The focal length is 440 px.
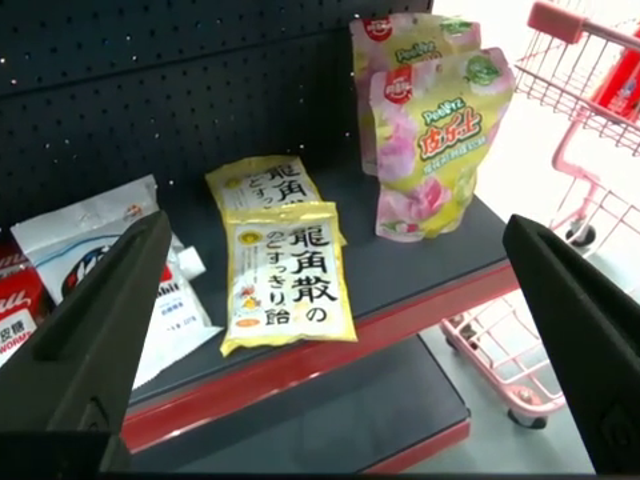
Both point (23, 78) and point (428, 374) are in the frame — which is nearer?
point (23, 78)

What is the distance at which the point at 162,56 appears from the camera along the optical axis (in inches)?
18.96

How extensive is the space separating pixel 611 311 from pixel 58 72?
0.519 m

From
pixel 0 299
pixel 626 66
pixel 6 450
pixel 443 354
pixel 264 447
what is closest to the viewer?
pixel 6 450

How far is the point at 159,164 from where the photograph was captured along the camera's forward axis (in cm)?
56.5

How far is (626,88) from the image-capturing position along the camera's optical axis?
524 mm

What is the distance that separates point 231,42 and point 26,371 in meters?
0.501

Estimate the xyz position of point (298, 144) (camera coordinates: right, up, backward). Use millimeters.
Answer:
(-32, 138, -640)

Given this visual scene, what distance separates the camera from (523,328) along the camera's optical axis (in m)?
1.048

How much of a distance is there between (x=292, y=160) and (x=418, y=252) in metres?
0.220

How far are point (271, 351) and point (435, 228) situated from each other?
0.804 ft

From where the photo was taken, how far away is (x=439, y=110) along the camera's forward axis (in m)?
0.454

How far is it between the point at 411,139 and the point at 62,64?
366 mm

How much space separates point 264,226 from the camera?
0.520m

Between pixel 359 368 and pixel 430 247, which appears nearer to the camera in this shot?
pixel 430 247

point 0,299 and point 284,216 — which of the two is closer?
point 0,299

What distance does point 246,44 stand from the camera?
1.689 ft

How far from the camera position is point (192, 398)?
1.338 feet

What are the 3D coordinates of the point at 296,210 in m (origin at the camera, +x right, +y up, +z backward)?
(-0.029, 0.036, -0.540)

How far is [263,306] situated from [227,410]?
0.110 meters

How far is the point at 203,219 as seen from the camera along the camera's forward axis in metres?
0.551

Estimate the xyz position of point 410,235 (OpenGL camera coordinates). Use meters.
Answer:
(0.108, 0.005, -0.530)

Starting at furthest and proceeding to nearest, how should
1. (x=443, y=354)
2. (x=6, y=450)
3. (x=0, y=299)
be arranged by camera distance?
(x=443, y=354) > (x=0, y=299) > (x=6, y=450)
